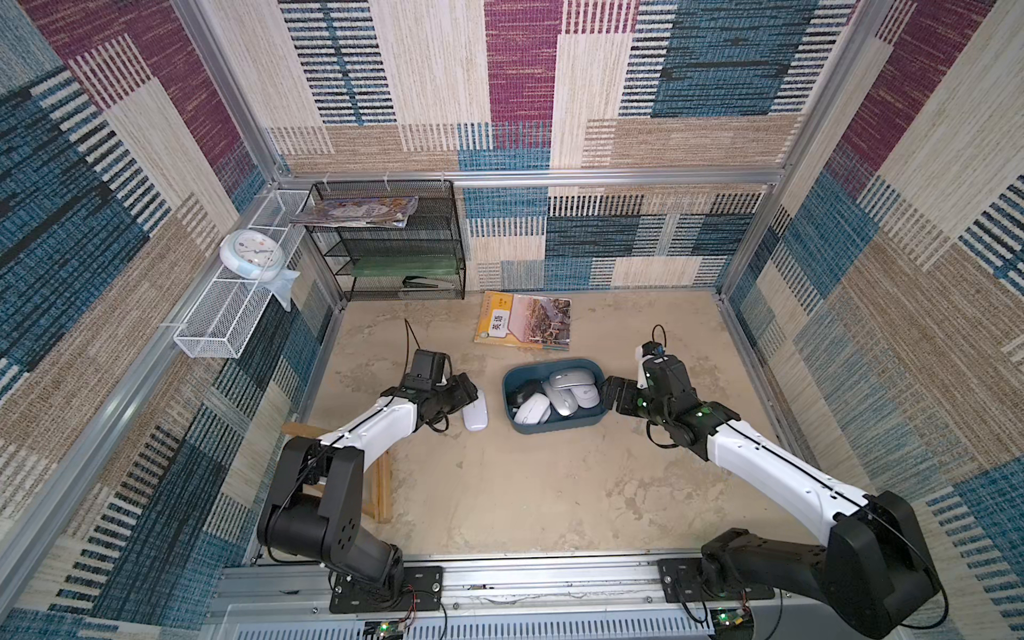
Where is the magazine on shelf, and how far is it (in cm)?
(393, 211), 88.7 cm
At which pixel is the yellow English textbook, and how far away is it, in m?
(534, 321), 1.145 m
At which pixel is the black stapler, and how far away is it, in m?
(410, 281), 1.112 m
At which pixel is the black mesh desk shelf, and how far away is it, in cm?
(373, 238), 109.4 cm
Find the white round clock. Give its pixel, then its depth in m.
(247, 254), 0.761 m
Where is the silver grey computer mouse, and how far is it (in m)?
(565, 378), 0.987 m
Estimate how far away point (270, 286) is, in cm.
77.4
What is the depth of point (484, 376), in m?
1.048
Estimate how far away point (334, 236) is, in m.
1.087
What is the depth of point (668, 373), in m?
0.637
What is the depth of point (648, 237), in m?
1.124
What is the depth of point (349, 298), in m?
1.115
